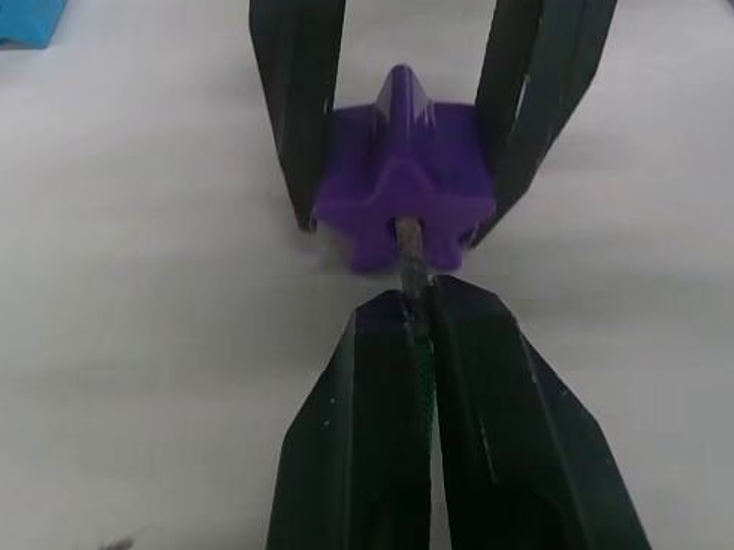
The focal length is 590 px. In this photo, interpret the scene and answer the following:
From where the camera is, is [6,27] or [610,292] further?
[6,27]

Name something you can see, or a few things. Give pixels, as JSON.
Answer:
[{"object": "lace", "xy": [410, 253]}]

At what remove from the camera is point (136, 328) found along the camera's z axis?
11.5 cm

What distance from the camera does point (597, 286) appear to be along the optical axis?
0.119 metres

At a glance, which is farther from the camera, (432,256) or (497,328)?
(432,256)

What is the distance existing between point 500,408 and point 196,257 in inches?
3.10

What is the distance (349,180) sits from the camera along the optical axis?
0.358 ft

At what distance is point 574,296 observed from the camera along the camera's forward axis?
0.117m

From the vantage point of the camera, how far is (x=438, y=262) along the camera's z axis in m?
0.114

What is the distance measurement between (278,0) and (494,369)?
70mm

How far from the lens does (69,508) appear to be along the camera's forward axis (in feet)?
0.317

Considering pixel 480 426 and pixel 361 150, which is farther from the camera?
pixel 361 150

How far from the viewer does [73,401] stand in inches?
4.21

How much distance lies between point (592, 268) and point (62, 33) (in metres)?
0.164

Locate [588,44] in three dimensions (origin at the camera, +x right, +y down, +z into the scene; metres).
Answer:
(0.036, -0.038, 0.094)

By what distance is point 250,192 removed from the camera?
5.25 inches

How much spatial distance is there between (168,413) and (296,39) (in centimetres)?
6.9

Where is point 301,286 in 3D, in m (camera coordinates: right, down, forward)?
(-0.013, 0.002, 0.118)
